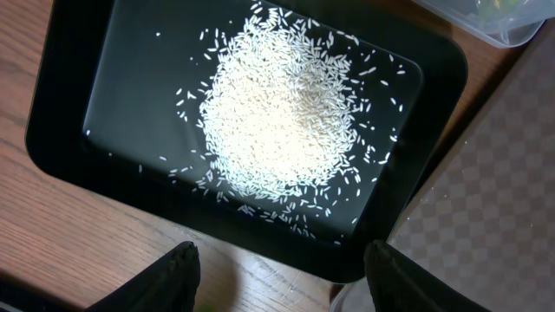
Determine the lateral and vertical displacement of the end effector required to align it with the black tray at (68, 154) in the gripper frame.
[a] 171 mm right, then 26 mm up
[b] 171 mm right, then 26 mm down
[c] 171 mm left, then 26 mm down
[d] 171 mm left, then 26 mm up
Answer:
c
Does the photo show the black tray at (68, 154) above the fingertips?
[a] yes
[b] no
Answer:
a
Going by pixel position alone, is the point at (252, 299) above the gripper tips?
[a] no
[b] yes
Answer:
a
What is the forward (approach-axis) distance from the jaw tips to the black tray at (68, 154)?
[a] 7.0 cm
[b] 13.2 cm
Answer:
b
